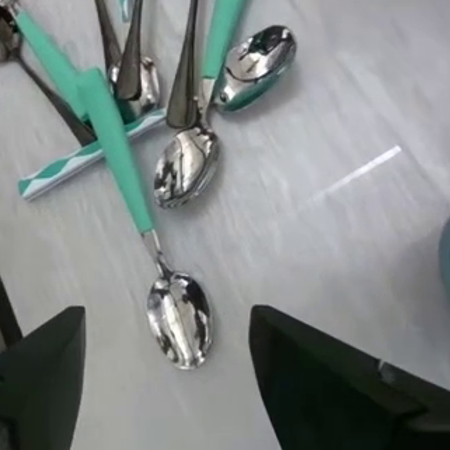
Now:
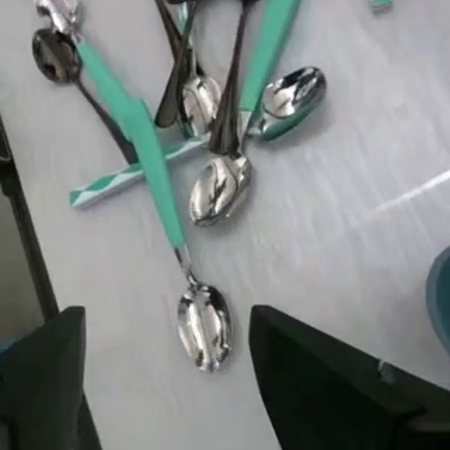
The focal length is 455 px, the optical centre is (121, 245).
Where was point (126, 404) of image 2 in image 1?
[98, 413]
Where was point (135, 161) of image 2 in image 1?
[90, 141]
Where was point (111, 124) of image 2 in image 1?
[59, 102]
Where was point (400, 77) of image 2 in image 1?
[373, 33]
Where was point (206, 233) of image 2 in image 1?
[174, 215]
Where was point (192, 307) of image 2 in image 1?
[167, 299]
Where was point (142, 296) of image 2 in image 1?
[107, 292]
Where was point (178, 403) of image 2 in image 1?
[156, 407]
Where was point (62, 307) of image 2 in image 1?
[18, 311]
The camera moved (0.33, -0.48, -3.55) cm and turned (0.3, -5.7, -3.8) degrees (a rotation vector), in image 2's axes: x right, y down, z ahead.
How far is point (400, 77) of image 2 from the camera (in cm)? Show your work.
Match in image 1: (373, 33)
Lens distortion: small
Corrected for the turn = (373, 33) rotated by (-0.3, 5.7, 3.8) degrees = (450, 42)
Disparity in x = 450 - 400 = 50 px
Pixels from centre = 450 - 121 = 329 px
Depth = (focal length × move right - pixels from centre × move ahead) / disparity = (455 × 0.33 - 329 × (-3.55)) / 50 = (150.15 - (-1167.95)) / 50 = 1318.1 / 50 = 26.4 cm
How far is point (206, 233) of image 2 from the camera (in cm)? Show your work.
Match in image 1: (174, 215)
Lens distortion: small
Corrected for the turn = (174, 215) rotated by (-0.3, 5.7, 3.8) degrees = (222, 222)
Disparity in x = 222 - 206 = 16 px
Pixels from centre = 222 - 121 = 101 px
Depth = (focal length × move right - pixels from centre × move ahead) / disparity = (455 × 0.33 - 101 × (-3.55)) / 16 = (150.15 - (-358.55)) / 16 = 508.7 / 16 = 31.8 cm
